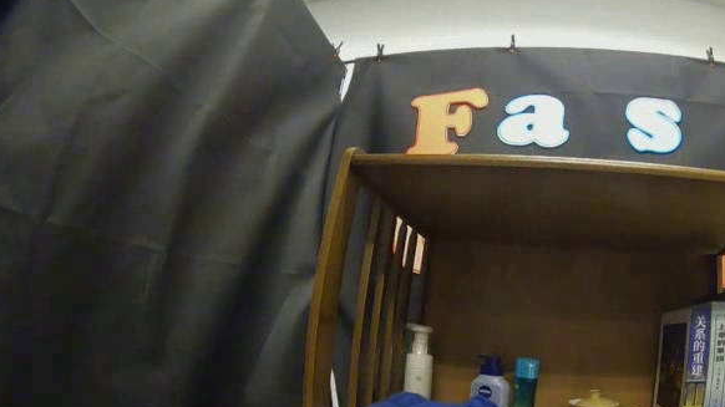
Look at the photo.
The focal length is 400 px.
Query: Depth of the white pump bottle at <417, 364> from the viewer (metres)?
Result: 0.622 m.
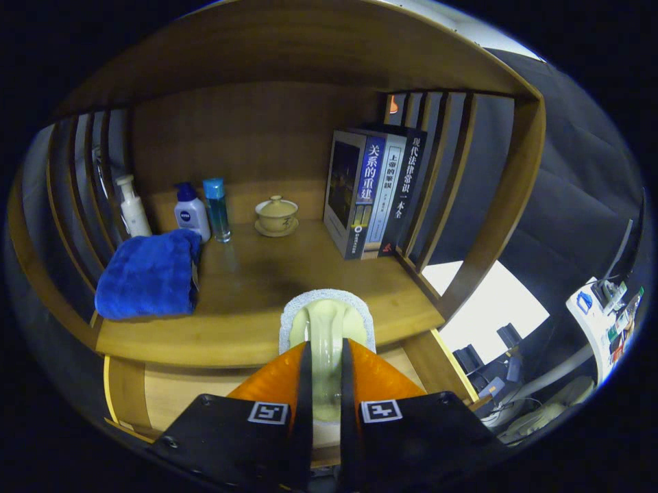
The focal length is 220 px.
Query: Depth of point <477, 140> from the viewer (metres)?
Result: 0.829 m.
